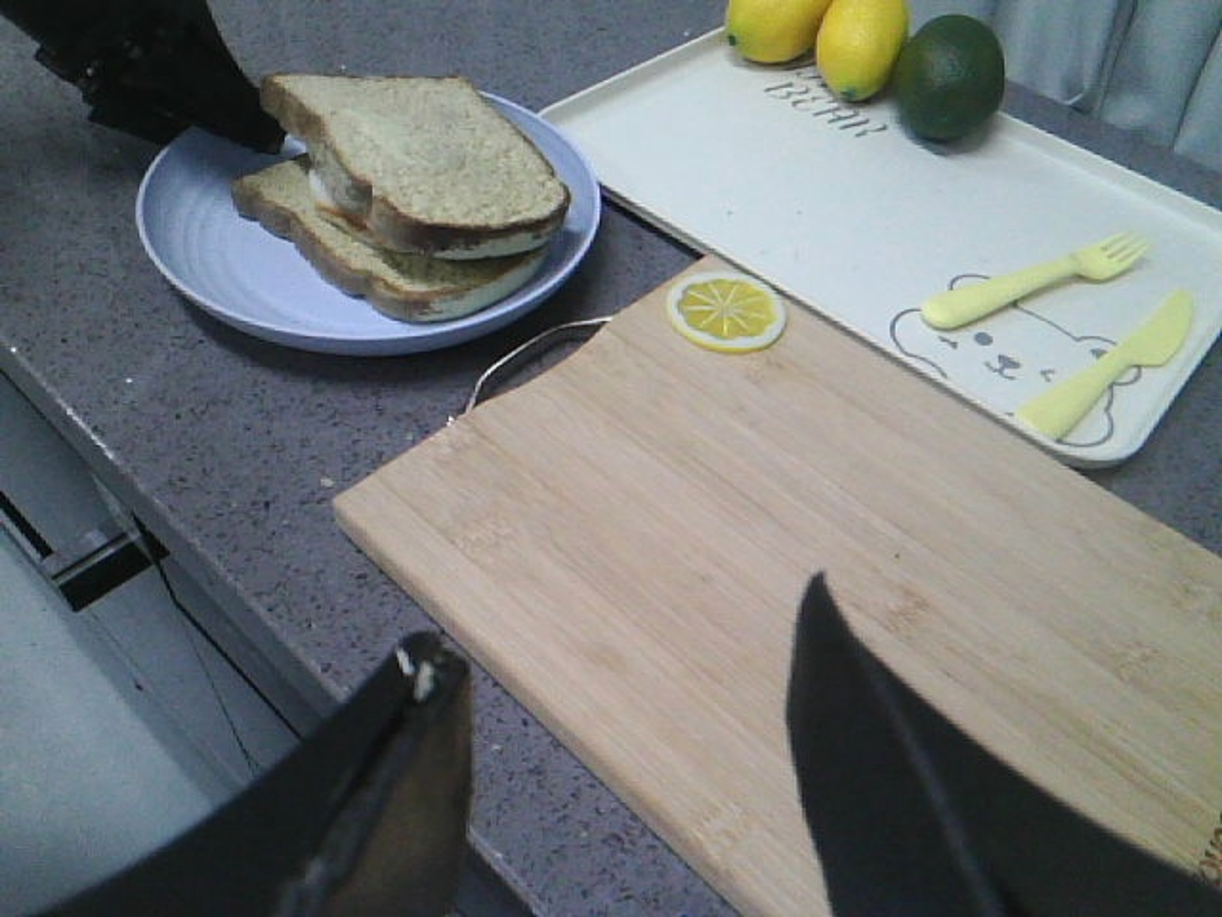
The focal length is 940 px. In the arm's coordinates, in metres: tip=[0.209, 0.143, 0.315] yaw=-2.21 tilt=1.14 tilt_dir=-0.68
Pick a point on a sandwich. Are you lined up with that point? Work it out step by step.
Sandwich: at (411, 188)
Spot straight below the gripper: below the picture
Gap right in the picture ≈ -0.082 m
Gap up in the picture ≈ 0.323 m
Picture right, in the arm's axes = (cos(yaw), sin(yaw)) = (cos(-2.21), sin(-2.21)) = (-0.597, -0.803)
Picture up, in the arm's axes = (-sin(yaw), cos(yaw)) = (0.803, -0.597)
Move = gap right · picture right + gap up · picture up = -0.082 · (-0.597, -0.803) + 0.323 · (0.803, -0.597) = (0.308, -0.127) m
Goal = tip + move = (0.209, 0.143) + (0.308, -0.127) = (0.517, 0.016) m
Length of the move = √(0.308² + (-0.127)²) = 0.333 m
Lined up (within 0.02 m)? 0.333 ≥ 0.02, so no
